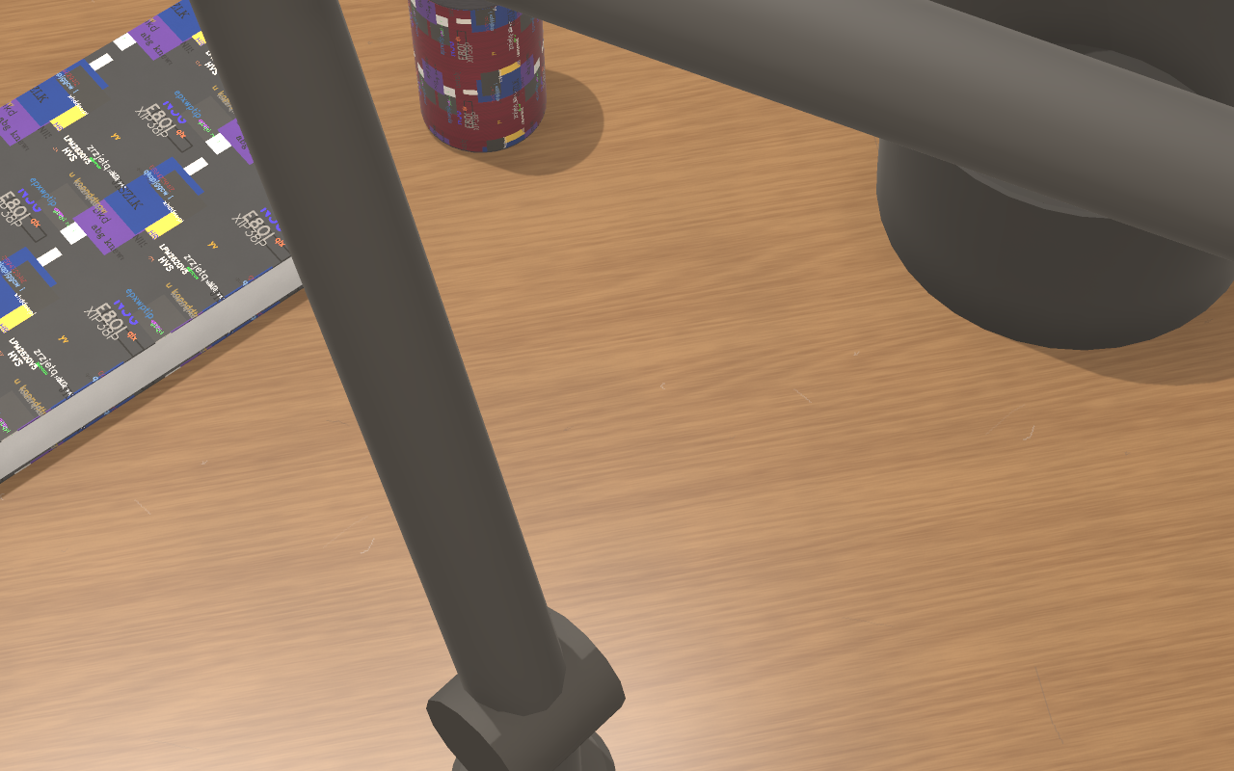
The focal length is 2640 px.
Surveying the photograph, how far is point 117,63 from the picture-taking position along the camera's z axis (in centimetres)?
135.9

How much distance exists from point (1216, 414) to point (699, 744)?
30.6 centimetres

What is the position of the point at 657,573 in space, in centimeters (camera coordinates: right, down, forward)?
(1.9, 8.8, 123.4)

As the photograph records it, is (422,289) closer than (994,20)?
Yes

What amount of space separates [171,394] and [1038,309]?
424mm

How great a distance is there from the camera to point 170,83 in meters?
1.352

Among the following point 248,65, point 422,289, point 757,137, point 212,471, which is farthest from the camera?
point 757,137

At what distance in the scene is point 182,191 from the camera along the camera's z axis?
1.315 metres

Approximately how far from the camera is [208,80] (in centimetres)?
135.2

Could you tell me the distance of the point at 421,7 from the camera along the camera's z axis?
127.8 cm

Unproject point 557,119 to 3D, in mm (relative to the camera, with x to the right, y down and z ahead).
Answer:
(-31, -139, 1376)

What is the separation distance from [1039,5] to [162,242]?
1.531ft

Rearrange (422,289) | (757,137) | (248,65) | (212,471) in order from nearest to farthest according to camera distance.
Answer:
(248,65), (422,289), (212,471), (757,137)

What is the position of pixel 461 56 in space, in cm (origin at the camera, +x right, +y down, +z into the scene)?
(-7.6, -16.2, 129.5)

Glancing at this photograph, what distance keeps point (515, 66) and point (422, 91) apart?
0.060 m

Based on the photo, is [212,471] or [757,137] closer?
[212,471]

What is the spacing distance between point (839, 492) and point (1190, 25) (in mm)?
314

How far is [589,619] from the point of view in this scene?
1.222 m

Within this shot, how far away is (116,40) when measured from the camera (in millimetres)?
1367

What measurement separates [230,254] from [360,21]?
184 millimetres

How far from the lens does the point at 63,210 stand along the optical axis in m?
1.310

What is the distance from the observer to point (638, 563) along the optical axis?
1.237 m

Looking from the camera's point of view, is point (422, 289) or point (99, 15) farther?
point (99, 15)
